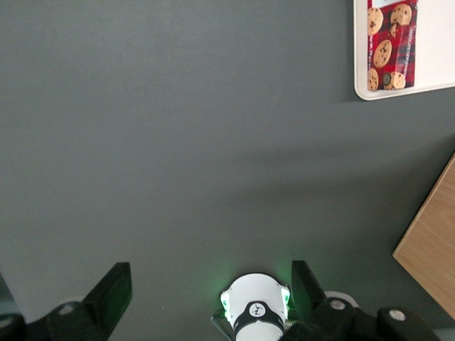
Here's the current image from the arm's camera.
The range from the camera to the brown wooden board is 24.1 inches.
